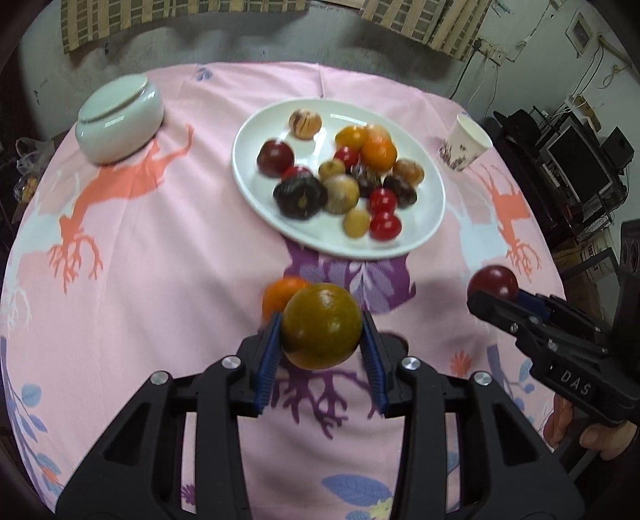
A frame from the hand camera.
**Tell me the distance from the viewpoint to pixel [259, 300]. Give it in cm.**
The camera is 20.0 centimetres from pixel [259, 300].

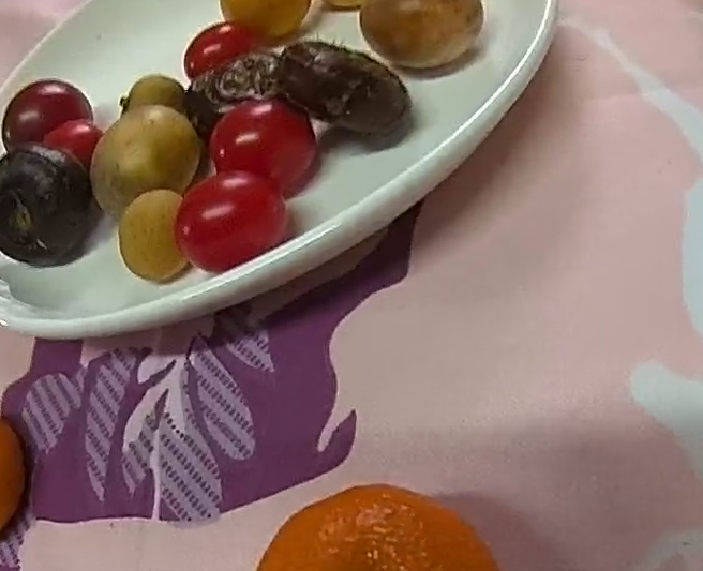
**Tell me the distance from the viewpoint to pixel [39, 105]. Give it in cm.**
The camera is 25.0 centimetres from pixel [39, 105].

